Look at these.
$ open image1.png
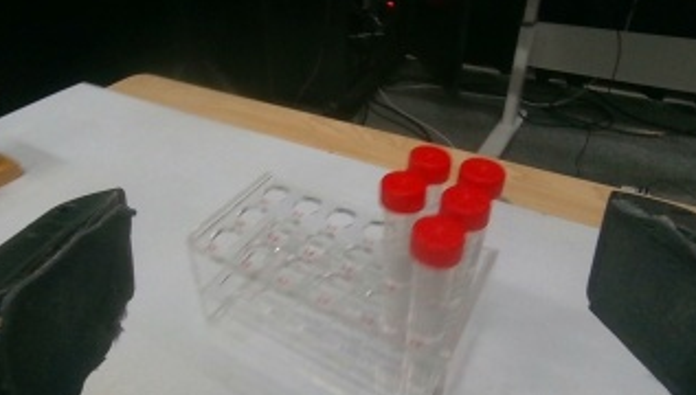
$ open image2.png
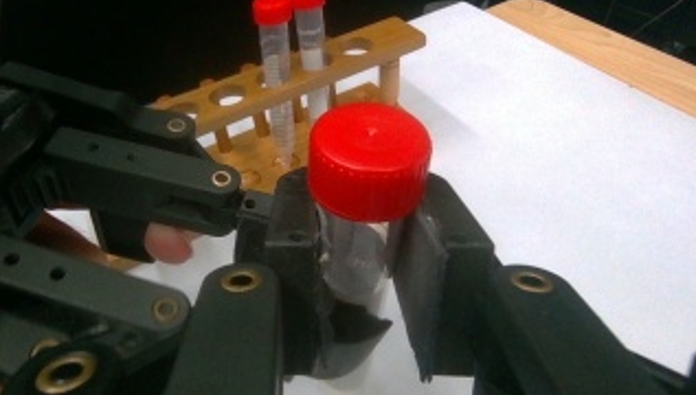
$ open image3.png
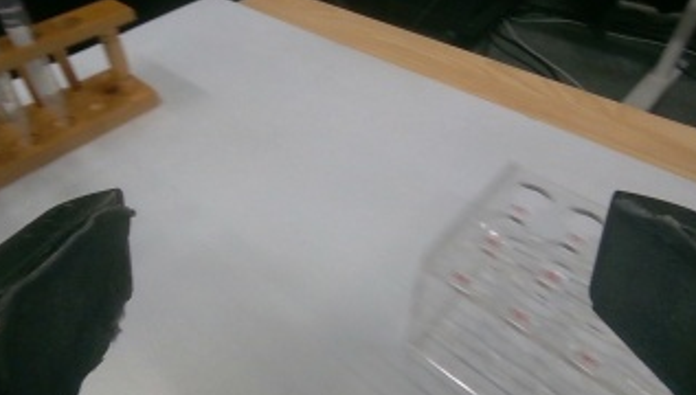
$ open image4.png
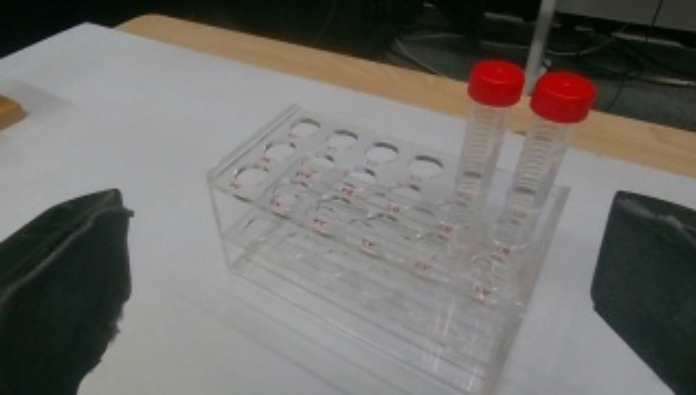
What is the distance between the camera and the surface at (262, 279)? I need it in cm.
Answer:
~27 cm
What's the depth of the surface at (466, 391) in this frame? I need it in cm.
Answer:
~23 cm
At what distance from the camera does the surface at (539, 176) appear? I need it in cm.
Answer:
~21 cm
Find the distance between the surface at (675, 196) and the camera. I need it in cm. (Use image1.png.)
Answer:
~146 cm
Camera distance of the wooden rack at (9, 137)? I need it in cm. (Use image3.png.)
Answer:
~34 cm
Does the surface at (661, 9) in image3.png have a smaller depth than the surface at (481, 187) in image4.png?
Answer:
nope
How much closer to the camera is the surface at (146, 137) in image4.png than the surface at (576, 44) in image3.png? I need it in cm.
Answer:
134 cm
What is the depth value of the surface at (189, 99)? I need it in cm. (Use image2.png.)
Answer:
~28 cm
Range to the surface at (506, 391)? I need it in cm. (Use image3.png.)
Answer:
~23 cm
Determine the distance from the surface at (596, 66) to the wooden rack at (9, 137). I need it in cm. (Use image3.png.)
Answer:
~172 cm
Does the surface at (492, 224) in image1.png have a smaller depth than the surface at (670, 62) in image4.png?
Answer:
yep
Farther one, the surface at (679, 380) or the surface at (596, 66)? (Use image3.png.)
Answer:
the surface at (596, 66)
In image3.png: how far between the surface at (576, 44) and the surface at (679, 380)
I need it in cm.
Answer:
~190 cm
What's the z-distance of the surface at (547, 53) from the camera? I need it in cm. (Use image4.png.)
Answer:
~182 cm
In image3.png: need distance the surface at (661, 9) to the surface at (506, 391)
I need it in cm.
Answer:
~209 cm
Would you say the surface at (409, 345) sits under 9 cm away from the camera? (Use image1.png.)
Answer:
nope
